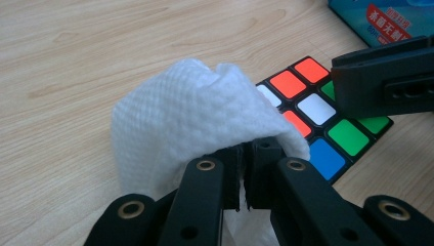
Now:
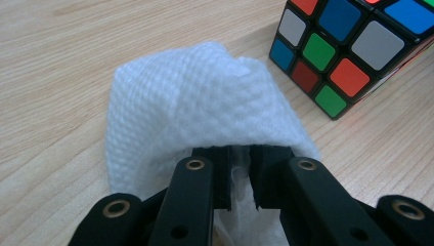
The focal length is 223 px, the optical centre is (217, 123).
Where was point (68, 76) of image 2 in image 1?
[32, 164]
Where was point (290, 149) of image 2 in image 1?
on the gripper
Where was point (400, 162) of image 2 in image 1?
out of view
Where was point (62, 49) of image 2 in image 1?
[32, 134]
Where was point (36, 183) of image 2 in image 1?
out of view
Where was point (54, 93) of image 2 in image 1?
[16, 184]
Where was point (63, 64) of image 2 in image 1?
[30, 150]
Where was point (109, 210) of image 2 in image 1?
on the gripper
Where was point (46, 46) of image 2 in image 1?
[16, 131]
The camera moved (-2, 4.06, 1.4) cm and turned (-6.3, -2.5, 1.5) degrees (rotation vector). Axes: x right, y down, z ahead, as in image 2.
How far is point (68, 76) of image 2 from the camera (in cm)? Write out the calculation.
Match in image 1: (32, 164)
Lens distortion: small
With the camera's turn undone = (32, 164) rotated by (6.3, 2.5, -1.5) degrees = (51, 143)
Shift in y = 143 − 76 = 67 px
Pixels from centre = 143 − 123 = 20 px
Depth = (focal length × move down − pixels from centre × move ahead) / shift = (223 × 4.06 − 20 × 1.4) / 67 = (905.38 − 28) / 67 = 877.38 / 67 = 13.1 cm
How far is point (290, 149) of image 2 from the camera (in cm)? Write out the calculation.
Match in image 1: it moves with the camera, so can't triangulate
Depth by eye ≈ 7.3 cm
